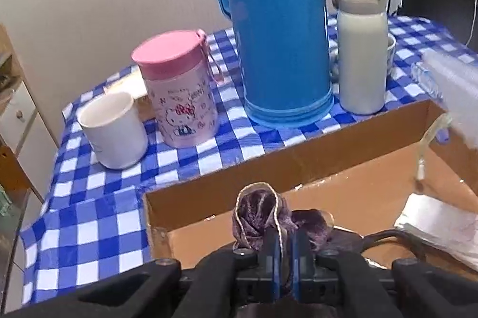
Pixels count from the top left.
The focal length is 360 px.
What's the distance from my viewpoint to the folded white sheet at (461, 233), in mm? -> The folded white sheet at (461, 233) sits about 304 millimetres away.
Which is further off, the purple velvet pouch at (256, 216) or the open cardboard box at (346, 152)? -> It's the open cardboard box.
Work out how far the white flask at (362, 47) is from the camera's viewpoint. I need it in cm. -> Somewhere near 43.2 centimetres.
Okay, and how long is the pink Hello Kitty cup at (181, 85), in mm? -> Somewhere around 158 millimetres.
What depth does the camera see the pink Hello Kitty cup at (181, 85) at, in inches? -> 16.5 inches from the camera.
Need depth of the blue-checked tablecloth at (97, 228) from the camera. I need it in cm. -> It's roughly 37.1 centimetres from the lens.
